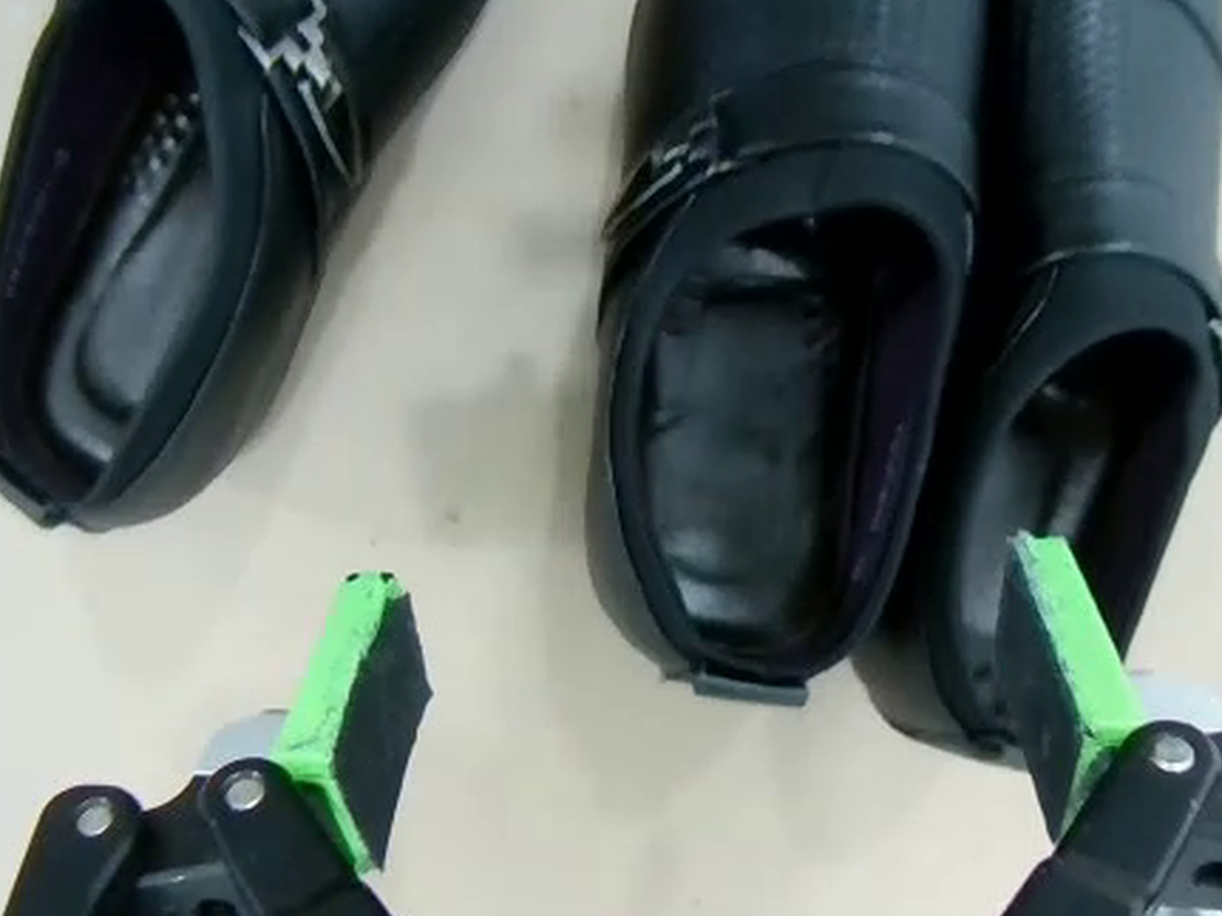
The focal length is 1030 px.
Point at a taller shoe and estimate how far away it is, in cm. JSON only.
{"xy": [792, 214], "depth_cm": 19.4}
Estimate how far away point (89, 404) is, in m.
0.23
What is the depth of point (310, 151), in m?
0.21
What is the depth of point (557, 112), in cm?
28.1
